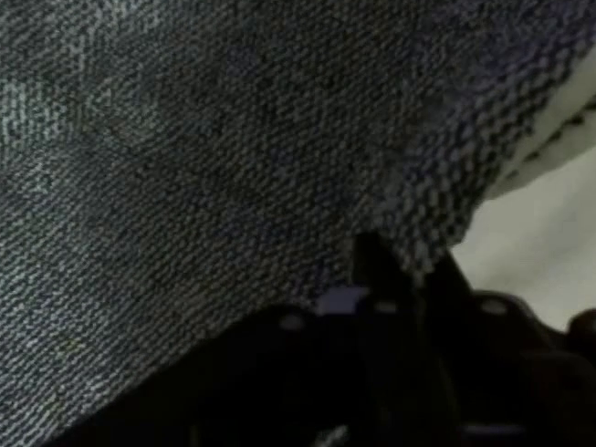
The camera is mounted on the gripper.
The camera is separated from the bunched towel near x=111, y=146 by 24 centimeters.
The estimated depth of the point at x=528, y=159 from the camera is 18 centimeters.
The distance separating the bunched towel near x=111, y=146 and the point at x=263, y=150 is roughly 5 centimeters.
The point at x=263, y=150 appears at a camera distance of 23 centimeters.
